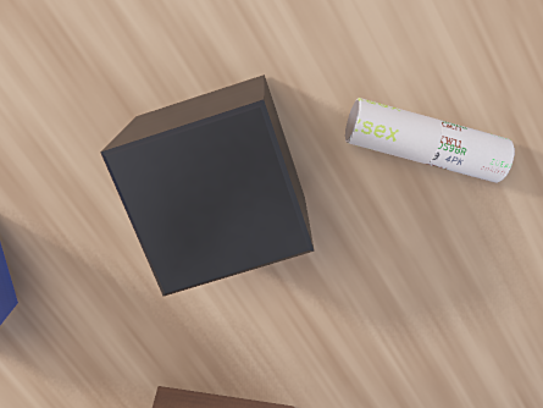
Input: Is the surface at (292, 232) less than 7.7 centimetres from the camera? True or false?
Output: false
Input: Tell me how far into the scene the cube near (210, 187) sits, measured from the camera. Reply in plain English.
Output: About 14.3 centimetres.
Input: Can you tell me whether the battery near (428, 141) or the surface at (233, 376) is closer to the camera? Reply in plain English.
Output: The battery near (428, 141) is closer to the camera.
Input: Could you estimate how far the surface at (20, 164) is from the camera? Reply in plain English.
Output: Roughly 18.4 centimetres.
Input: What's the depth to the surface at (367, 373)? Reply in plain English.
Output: It's roughly 21.5 centimetres from the lens.
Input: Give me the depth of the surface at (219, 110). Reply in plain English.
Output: I'd say 14.1 centimetres.
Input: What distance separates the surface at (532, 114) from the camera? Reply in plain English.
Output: About 17.9 centimetres from the camera.
